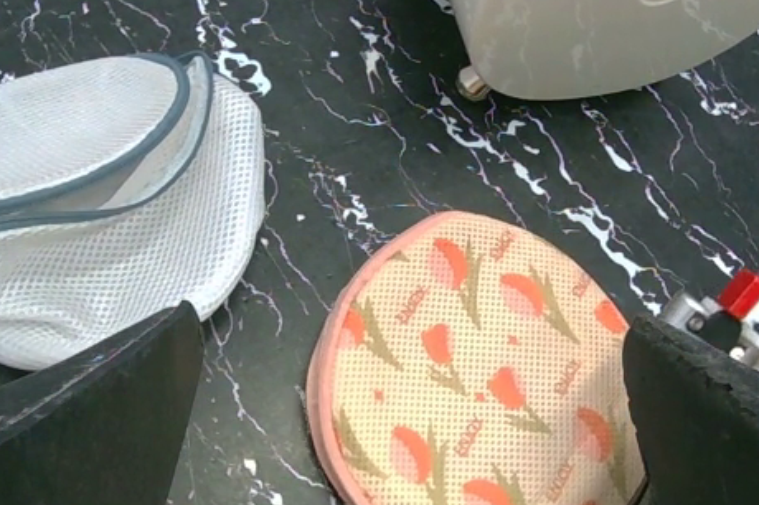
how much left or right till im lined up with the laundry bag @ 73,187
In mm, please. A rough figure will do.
Left 152 mm

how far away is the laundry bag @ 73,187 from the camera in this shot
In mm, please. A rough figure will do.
Roughly 316 mm

